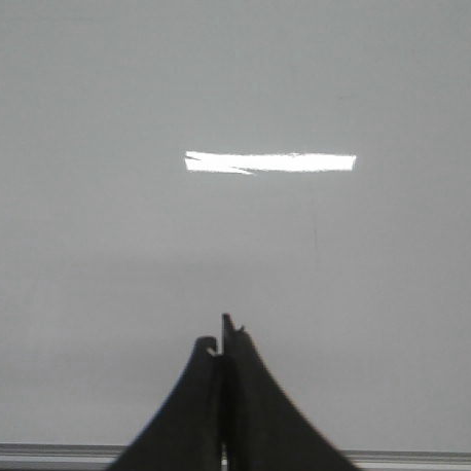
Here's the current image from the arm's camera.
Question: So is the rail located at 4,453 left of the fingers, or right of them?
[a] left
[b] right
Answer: a

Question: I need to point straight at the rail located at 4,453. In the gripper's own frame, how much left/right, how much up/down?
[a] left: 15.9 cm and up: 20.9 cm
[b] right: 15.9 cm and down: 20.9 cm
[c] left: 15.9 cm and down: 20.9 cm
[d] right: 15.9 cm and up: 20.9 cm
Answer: c

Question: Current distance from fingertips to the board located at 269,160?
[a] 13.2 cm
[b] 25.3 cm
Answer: b

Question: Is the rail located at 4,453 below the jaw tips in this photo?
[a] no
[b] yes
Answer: b

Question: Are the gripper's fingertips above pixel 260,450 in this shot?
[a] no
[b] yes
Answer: b

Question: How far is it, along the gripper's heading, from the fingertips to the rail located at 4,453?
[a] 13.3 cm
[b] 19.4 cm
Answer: b

